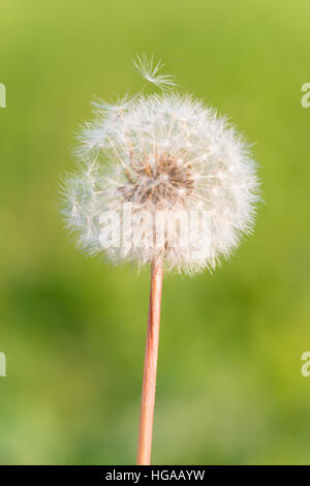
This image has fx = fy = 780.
<question>Judging from the image, how far is the dandelion stem at pixel <151, 365> from pixel <173, 226>? No need to be exact.</question>
<answer>0.04m</answer>
<question>Determine whether the dandelion stem is located at a distance greater than 0.39m from the camera.
1) No
2) Yes</question>
<answer>1)</answer>
<question>Of the two, pixel <18, 393> and pixel <173, 226>, which is closest to the camera?
1) pixel <173, 226>
2) pixel <18, 393></question>
<answer>1)</answer>
<question>How far off is pixel <152, 216> from pixel <109, 107>?
1) 0.02m
2) 0.06m
3) 0.04m</question>
<answer>3)</answer>
